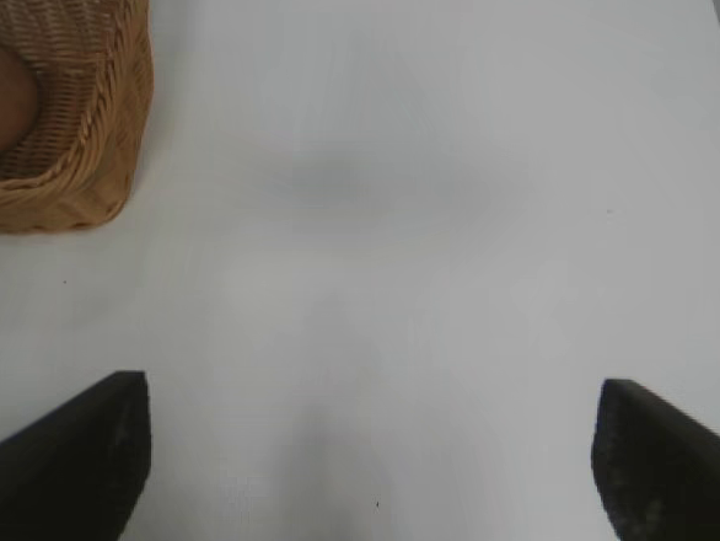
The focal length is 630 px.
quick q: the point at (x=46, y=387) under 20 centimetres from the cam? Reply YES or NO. NO
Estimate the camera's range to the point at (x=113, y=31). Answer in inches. It's about 15 inches away.
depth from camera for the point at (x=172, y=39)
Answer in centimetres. 47 centimetres.
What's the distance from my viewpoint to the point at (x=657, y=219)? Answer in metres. Approximately 0.39 metres.
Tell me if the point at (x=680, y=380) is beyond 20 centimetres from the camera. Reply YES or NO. YES
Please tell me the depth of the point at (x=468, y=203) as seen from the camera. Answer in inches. The point at (x=468, y=203) sits about 16 inches away.
